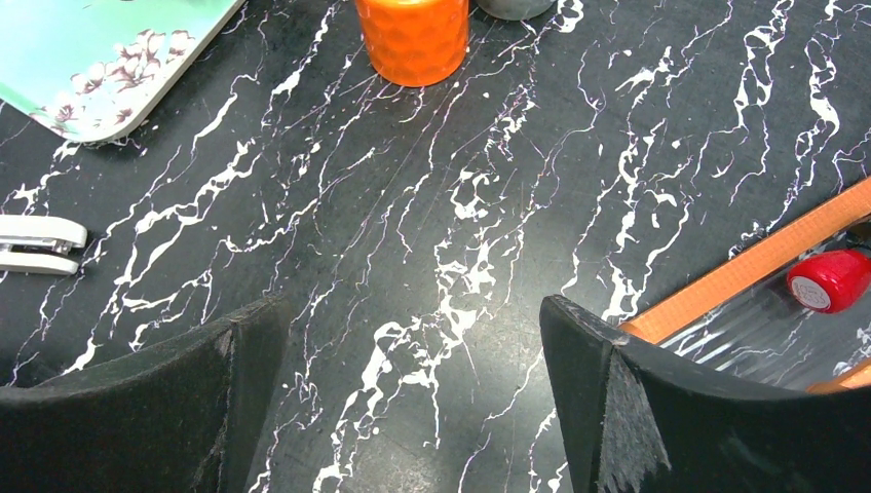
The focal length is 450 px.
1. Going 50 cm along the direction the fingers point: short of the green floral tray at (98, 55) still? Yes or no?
No.
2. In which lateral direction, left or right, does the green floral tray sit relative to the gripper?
Compared with the jaws, the green floral tray is off to the left.
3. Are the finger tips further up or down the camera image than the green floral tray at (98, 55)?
The finger tips are further down in the camera image.
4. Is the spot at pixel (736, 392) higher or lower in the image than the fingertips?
The spot at pixel (736, 392) is lower in the image.
